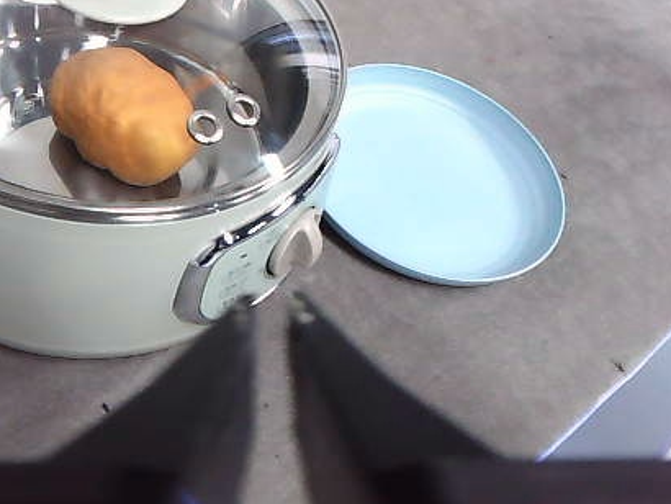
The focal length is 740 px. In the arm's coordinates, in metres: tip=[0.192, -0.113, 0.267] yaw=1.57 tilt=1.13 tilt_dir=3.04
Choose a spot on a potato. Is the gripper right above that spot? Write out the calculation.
Potato: at (125, 115)
Spot straight below the gripper: below the image
Offset right in the image ≈ -0.044 m
Offset up in the image ≈ 0.209 m
Image right, in the arm's axes = (cos(yaw), sin(yaw)) = (cos(1.57), sin(1.57)) = (0.001, 1.000)
Image up, in the arm's axes = (-sin(yaw), cos(yaw)) = (-1.000, 0.001)
Move = offset right * image right + offset up * image up = -0.044 * (0.001, 1.000) + 0.209 * (-1.000, 0.001) = (-0.209, -0.044) m
Target = tip + move = (0.192, -0.113) + (-0.209, -0.044) = (-0.017, -0.157) m
Length of the move = sqrt((-0.209)^2 + (-0.044)^2) = 0.214 m
Lined up (within 0.02 m)? 0.214 >= 0.02, so no
